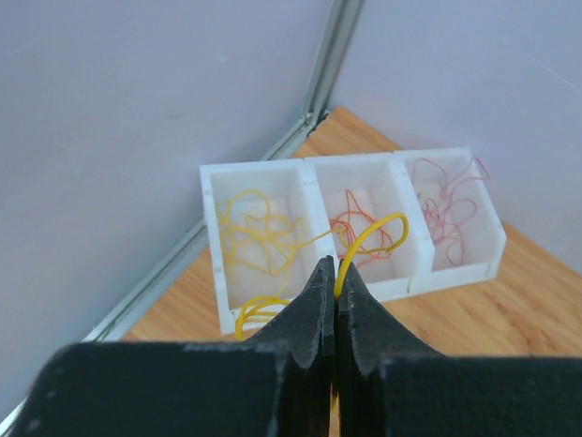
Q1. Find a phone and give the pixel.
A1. This photo doesn't show any phone.

